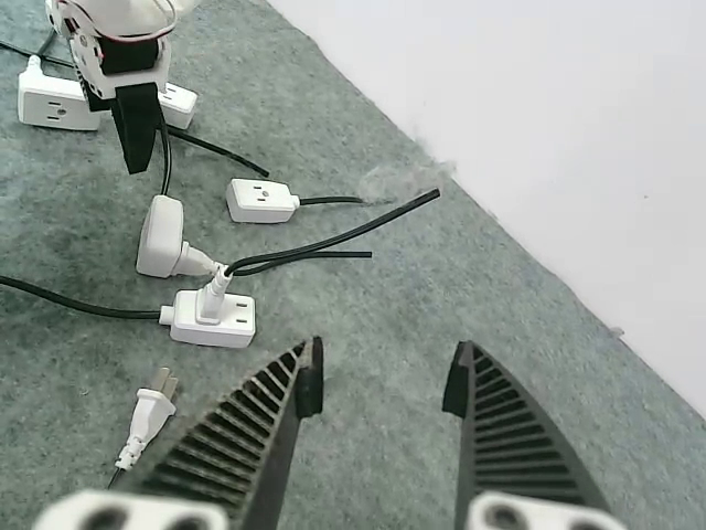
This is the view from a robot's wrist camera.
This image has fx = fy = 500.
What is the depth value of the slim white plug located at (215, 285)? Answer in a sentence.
I'd say 289 millimetres.
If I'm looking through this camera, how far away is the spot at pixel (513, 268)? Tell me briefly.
Maybe 536 millimetres.
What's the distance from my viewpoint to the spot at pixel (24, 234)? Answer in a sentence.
The spot at pixel (24, 234) sits about 298 millimetres away.
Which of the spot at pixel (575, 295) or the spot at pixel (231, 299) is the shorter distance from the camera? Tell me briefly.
The spot at pixel (231, 299), it seems.
